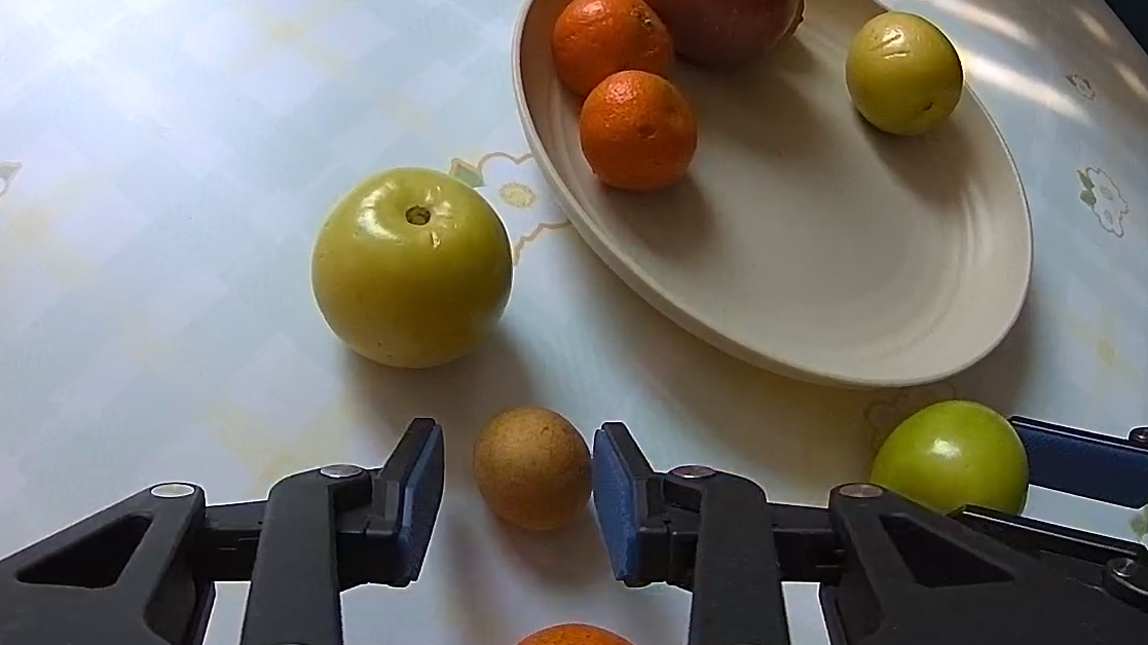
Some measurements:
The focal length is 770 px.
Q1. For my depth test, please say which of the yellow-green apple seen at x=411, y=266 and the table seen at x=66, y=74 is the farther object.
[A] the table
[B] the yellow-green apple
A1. A

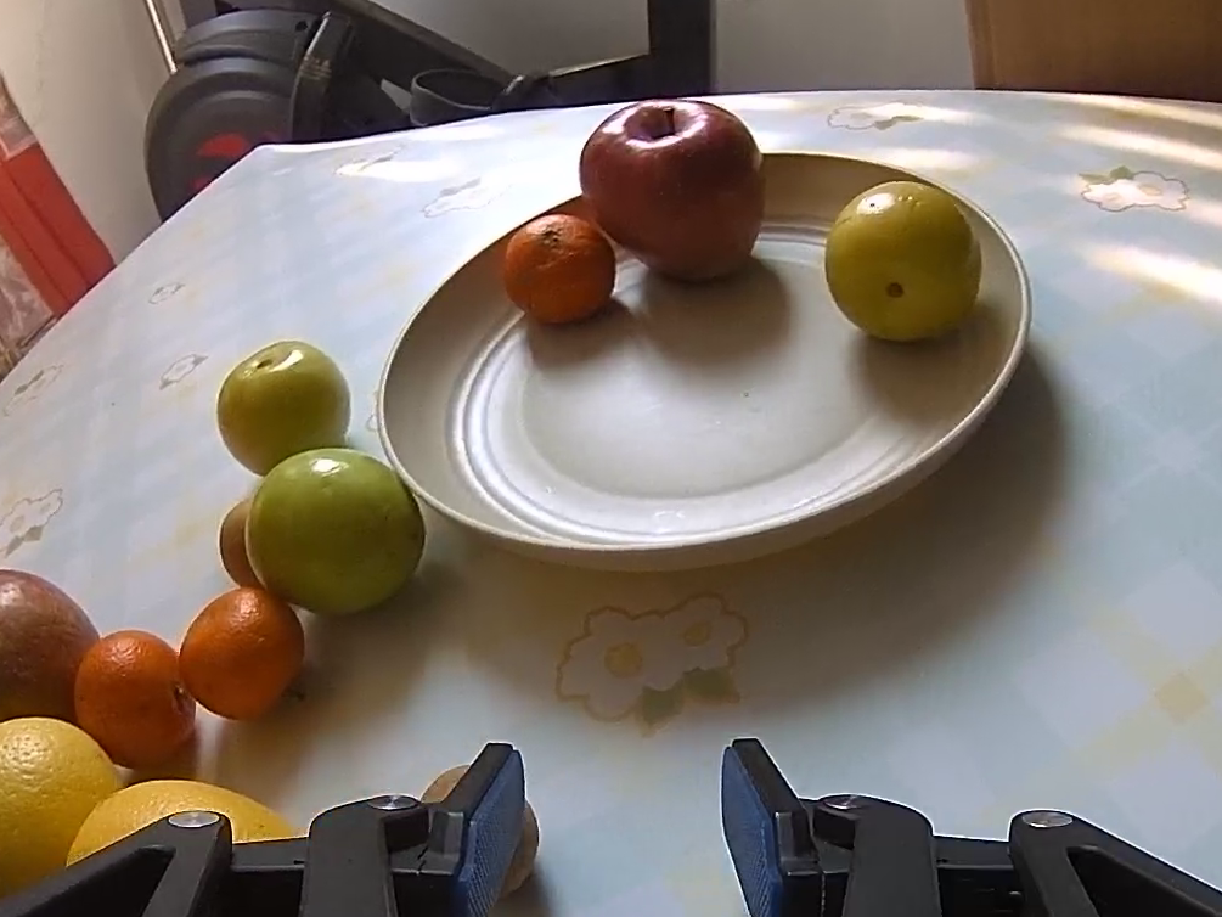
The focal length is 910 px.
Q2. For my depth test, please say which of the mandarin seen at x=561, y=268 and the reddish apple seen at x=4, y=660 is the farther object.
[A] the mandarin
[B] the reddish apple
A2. A

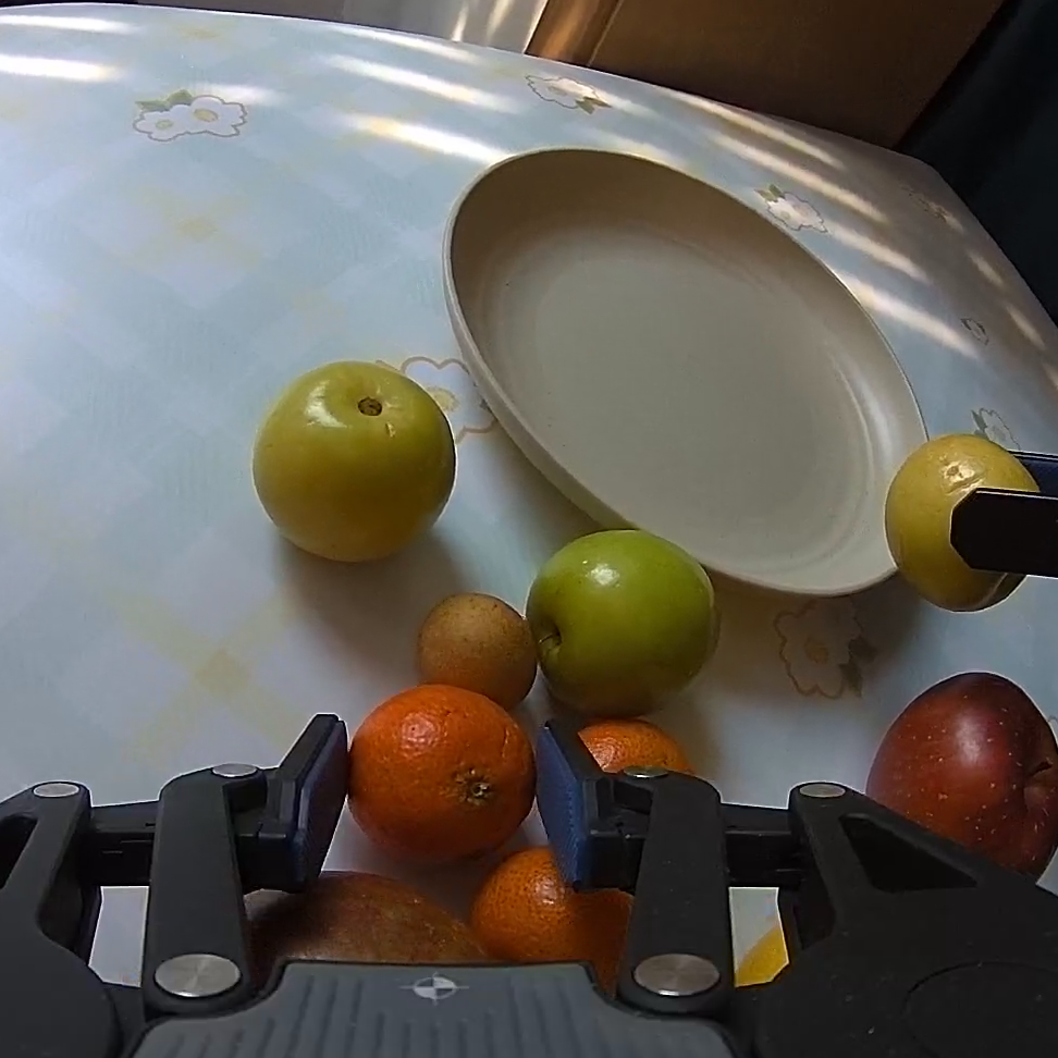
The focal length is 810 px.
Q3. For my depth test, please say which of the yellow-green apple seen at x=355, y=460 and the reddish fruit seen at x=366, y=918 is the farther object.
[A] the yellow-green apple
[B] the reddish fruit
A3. A

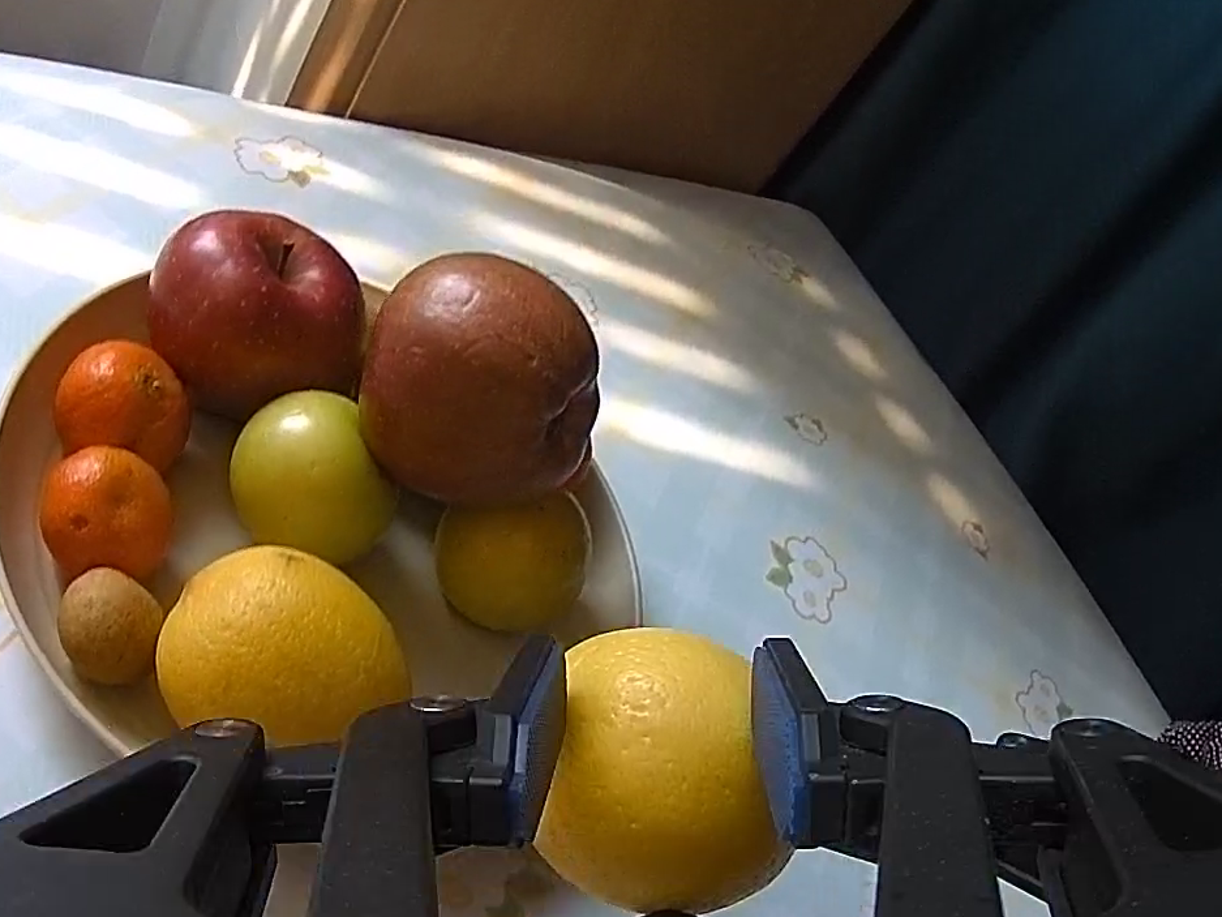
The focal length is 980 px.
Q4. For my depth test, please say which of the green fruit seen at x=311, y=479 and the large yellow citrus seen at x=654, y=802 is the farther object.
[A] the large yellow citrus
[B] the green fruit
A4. B

